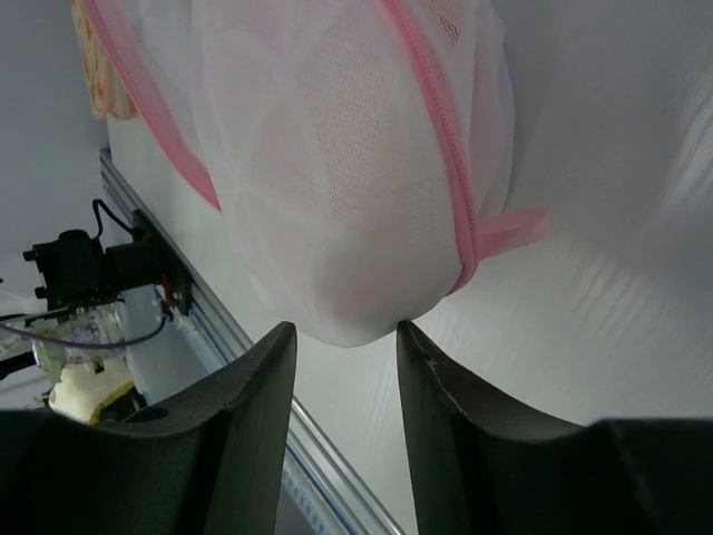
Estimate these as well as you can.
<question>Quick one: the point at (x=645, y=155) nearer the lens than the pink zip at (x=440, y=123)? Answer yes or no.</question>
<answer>no</answer>
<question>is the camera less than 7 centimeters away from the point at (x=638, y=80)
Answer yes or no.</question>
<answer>no</answer>
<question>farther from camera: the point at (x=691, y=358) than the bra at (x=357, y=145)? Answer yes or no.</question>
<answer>yes</answer>
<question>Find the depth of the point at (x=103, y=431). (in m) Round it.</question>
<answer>approximately 0.04 meters</answer>
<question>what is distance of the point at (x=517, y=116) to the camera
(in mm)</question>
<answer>approximately 176 millimeters</answer>
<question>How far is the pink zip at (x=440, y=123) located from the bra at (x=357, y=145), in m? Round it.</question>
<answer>approximately 0.02 meters</answer>
